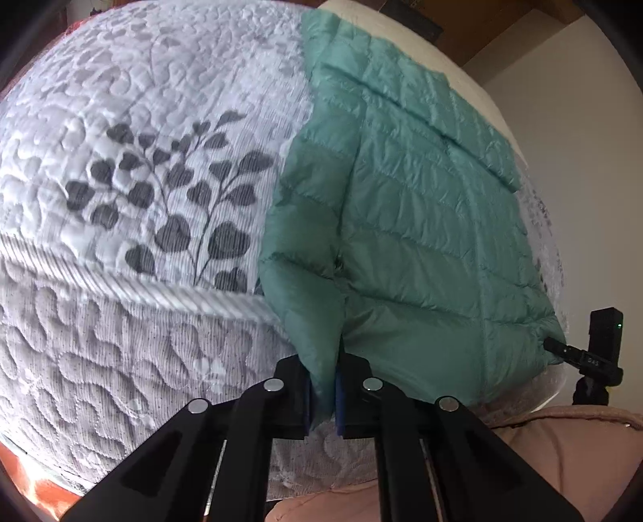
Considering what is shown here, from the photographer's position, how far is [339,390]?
0.254ft

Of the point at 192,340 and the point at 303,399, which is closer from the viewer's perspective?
the point at 303,399

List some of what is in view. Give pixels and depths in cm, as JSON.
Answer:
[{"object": "mattress", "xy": [132, 133], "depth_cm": 12.4}, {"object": "teal quilted puffer jacket", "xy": [422, 225], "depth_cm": 18.7}]

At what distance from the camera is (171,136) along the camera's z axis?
144 mm

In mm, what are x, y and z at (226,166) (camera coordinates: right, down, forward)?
(-69, -75, 159)

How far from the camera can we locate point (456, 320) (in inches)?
6.83

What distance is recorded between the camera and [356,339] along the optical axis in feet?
0.426

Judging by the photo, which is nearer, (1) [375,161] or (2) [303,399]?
(2) [303,399]

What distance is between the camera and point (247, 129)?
0.567ft

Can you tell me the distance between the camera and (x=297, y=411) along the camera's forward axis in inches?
2.68

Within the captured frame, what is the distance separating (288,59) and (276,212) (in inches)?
9.71

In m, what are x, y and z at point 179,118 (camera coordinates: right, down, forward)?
(-0.115, -0.124, 0.149)

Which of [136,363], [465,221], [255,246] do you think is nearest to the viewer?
[136,363]

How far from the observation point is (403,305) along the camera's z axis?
6.22 inches

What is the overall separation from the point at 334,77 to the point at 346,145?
9.9 cm

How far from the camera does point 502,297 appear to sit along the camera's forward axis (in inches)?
8.55

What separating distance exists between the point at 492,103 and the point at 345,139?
47.14 inches
